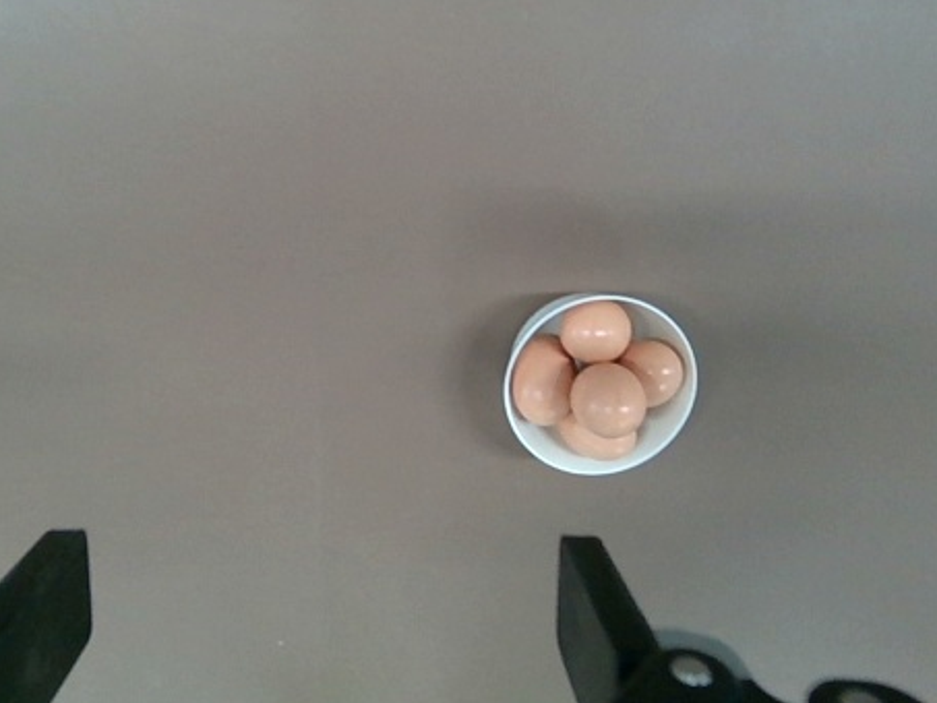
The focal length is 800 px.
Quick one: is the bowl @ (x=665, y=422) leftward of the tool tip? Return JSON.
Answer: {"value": false}
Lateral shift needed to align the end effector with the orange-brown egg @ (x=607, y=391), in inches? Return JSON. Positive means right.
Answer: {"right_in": 5.6}
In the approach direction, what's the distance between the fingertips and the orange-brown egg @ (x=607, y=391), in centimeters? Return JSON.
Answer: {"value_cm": 28.9}
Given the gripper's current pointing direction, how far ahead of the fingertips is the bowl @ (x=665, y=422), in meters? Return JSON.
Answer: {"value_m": 0.327}
